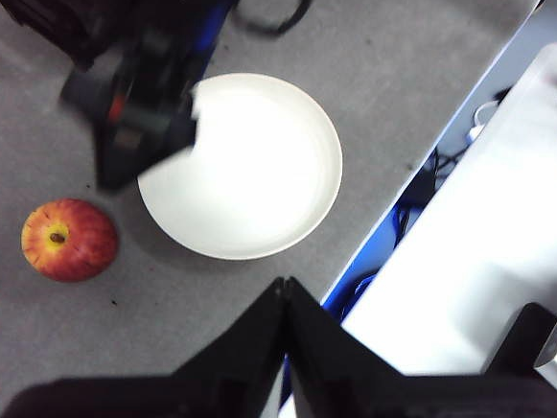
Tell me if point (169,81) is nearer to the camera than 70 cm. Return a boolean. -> True
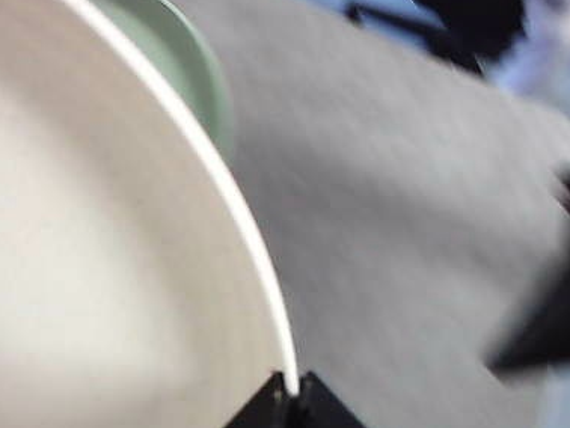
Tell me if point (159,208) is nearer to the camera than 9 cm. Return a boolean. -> False
